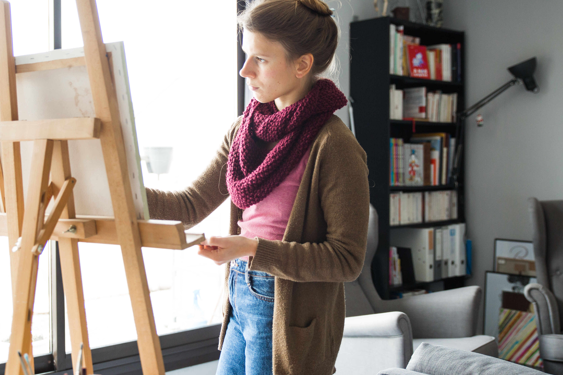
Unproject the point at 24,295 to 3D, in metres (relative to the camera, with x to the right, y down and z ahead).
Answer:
(-0.45, 0.19, 0.98)

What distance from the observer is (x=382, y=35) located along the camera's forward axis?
132 inches

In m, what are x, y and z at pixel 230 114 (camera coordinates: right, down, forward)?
(-0.28, -0.39, 3.05)

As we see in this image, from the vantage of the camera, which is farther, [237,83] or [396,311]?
[237,83]

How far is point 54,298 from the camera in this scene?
92.0 inches

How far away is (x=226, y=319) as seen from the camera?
1.33m

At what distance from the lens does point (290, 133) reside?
48.4 inches

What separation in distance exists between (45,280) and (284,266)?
175cm

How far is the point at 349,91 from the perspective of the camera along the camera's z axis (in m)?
3.54

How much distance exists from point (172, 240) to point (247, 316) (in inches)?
13.4

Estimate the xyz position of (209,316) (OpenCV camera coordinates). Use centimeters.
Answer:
(-38, 69, 301)

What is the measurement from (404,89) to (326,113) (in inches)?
103

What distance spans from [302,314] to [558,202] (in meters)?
2.31

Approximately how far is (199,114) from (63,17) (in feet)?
2.75

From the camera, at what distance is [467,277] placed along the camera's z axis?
13.3 ft

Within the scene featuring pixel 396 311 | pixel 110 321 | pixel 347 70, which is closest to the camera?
pixel 396 311

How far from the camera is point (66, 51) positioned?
1.01 meters

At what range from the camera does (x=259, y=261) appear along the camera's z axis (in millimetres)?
1070

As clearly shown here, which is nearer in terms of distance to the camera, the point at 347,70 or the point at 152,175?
the point at 152,175

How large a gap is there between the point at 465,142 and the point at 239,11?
196cm

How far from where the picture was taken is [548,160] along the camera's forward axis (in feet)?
12.1

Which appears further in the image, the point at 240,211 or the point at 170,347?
the point at 170,347

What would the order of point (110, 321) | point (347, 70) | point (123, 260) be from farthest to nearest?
point (347, 70), point (110, 321), point (123, 260)
